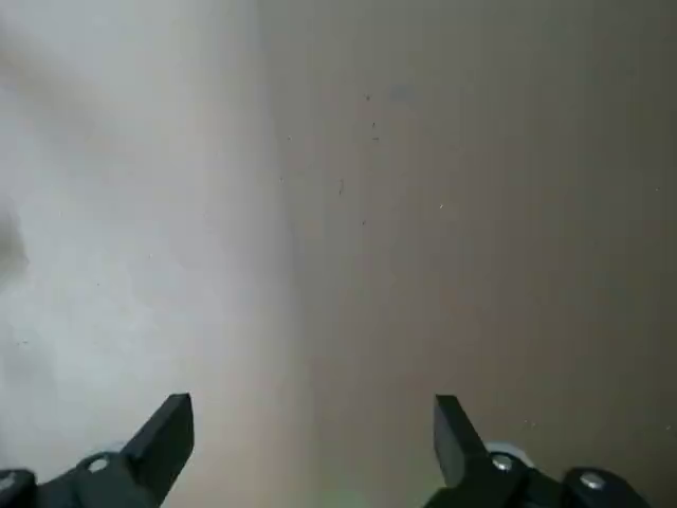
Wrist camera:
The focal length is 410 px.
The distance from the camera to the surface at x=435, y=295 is 23.8 inches.
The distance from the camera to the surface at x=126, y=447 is 4.1 inches.
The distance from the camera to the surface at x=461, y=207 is 23.0 inches.
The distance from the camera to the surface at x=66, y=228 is 23.0 inches.
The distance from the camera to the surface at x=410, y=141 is 22.3 inches.
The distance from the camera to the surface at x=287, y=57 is 21.5 inches.
